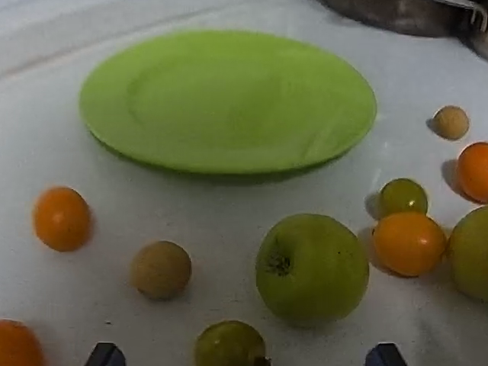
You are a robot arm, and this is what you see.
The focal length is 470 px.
### Which has the narrower real-world width, the green apple or the brown round fruit seen at <161, 271>? Format: JSON
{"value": "brown round fruit"}

### Imagine someone sliding the green apple over to the green plate seen at <228, 99>. Right or left, in the image? Format: JSON
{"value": "left"}

### Given the brown round fruit seen at <161, 271>, is the green apple left or right of it in the image? Format: JSON
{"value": "right"}

### The green plate seen at <228, 99> remains still. In the picture, must the green apple travel down or up to get to it? Format: JSON
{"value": "up"}

### Which way, closer to the camera or farther from it, must the green plate seen at <228, 99> be carried to arrive at the green apple? Format: JSON
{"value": "closer"}

